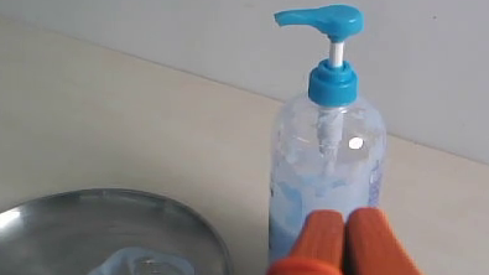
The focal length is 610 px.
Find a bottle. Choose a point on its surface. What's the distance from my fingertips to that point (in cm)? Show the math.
Where the fingertips would meet: at (344, 258), depth ≈ 12.0 cm
Bottle: at (329, 131), depth ≈ 43.3 cm
Ahead = object depth − fingertip depth = 43.3 − 12.0 = 31.3 cm
Right of the fingertips ≈ -0.7 cm
Down from the fingertips ≈ -0.2 cm
Total distance = √(ahead² + right² + down²) = √(31.3² + (-0.7)² + (-0.2)²) = 31.3 cm
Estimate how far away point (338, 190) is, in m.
0.439
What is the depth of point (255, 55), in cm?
81.5
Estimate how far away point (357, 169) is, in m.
0.439
